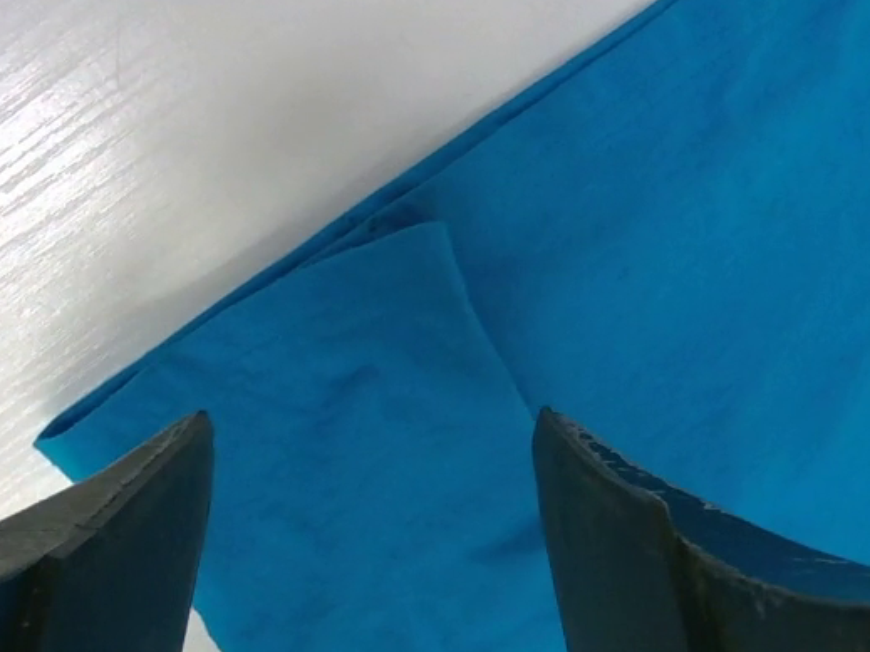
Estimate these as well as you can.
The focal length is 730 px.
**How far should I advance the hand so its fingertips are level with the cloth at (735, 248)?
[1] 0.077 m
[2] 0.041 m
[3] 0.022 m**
[1]

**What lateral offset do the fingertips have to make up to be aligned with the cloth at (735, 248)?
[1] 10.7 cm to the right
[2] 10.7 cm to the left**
[1]

